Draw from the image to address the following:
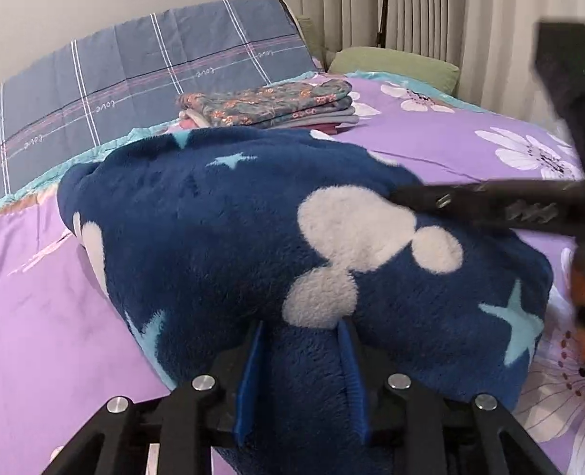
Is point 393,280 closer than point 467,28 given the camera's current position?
Yes

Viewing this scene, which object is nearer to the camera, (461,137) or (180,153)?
(180,153)

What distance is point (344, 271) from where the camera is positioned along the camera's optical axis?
11.9 cm

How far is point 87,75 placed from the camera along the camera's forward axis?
65.5 centimetres

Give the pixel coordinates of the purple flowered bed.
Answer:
[21, 365]

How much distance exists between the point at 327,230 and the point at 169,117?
858 mm

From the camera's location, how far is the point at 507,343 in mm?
93

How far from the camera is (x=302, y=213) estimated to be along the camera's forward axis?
13.6 centimetres

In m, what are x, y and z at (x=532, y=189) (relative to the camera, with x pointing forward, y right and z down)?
(0.077, 0.085, -0.019)

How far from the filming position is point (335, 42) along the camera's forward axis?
1250mm

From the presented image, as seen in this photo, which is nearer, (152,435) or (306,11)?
(152,435)

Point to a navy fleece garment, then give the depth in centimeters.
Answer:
(230, 241), 12.0 centimeters

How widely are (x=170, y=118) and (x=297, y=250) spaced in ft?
2.829

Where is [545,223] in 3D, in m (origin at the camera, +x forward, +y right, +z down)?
(0.077, 0.092, -0.007)

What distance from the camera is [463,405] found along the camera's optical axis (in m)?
0.060

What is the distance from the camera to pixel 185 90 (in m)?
0.835

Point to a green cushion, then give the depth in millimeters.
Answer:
(392, 63), 929 millimeters

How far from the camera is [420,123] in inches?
17.35

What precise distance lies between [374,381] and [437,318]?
4.9cm

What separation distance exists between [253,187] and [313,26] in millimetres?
1404
